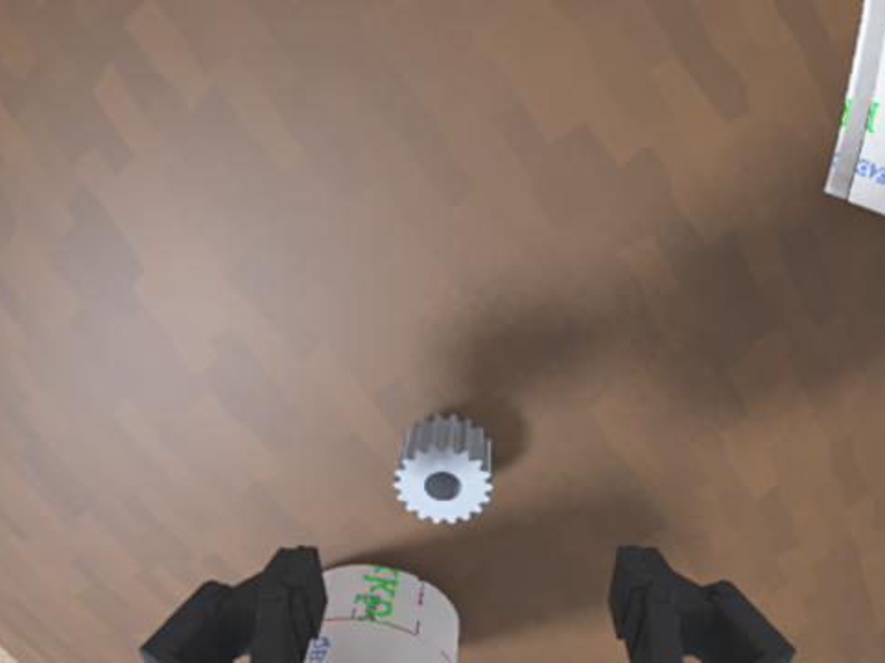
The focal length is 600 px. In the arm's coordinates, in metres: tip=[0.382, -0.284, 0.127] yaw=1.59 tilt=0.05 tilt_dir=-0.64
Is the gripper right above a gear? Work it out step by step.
Gear: pixel (445, 453)
Where the gripper would land: (472, 484)
Error right in the picture ≈ -0.008 m
Error up in the picture ≈ 0.011 m
Picture right, in the arm's axes = (cos(yaw), sin(yaw)) = (cos(1.59), sin(1.59)) = (-0.019, 1.000)
Picture up, in the arm's axes = (-sin(yaw), cos(yaw)) = (-1.000, -0.019)
Move = error right × picture right + error up × picture up = -0.008 × (-0.019, 1.000) + 0.011 × (-1.000, -0.019) = (-0.011, -0.008) m
New position = tip + move = (0.382, -0.284) + (-0.011, -0.008) = (0.371, -0.292) m
Length of the move = √((-0.011)² + (-0.008)²) = 0.014 m
Lined up (within 0.02 m)? 0.014 < 0.02, so yes
